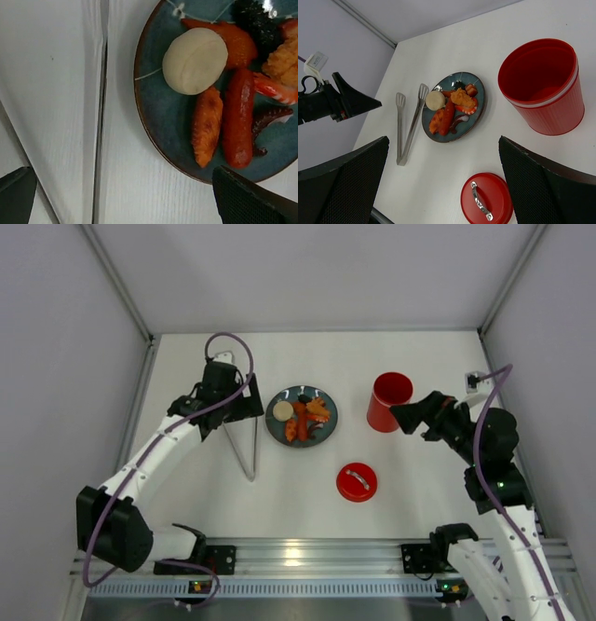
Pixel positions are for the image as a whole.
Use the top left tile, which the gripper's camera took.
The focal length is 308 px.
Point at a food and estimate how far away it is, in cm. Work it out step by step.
Position in the image: (239, 114)
Endpoints: (236, 167), (239, 68)
Apparent size = sqrt((239 - 236)**2 + (167 - 68)**2) = 99 px
True size ~ 9.4 cm
Depth = focal length * true size / apparent size = 308 * 9.4 / 99 = 29.2 cm
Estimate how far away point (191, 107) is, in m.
0.30
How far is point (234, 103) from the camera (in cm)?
28.9
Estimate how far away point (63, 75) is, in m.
0.28
